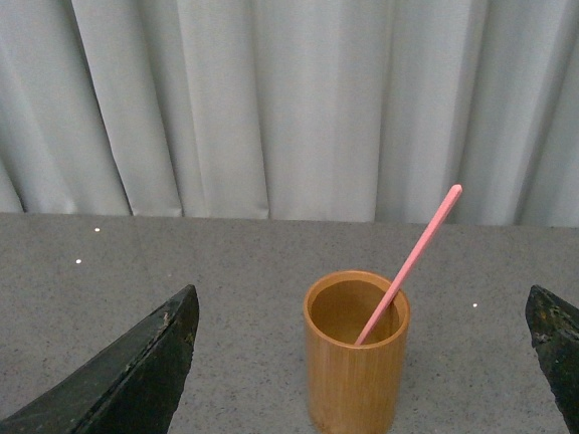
What forward distance along the approach axis separates the fingertips from the chopstick @ [412, 255], in centimetres? Leave out the unit.
Answer:
17.0
How far is the holder @ [352, 393] from where the picture was taken, in centimetres? Leave out the unit.
Answer:
30.1
Work out whether, in its camera frame, the gripper shifts up or down to point straight at the holder @ [352, 393].
Answer:
down
left/right distance from the fingertips to the chopstick @ [412, 255]
Answer in centimetres.
Answer:
right: 6.0
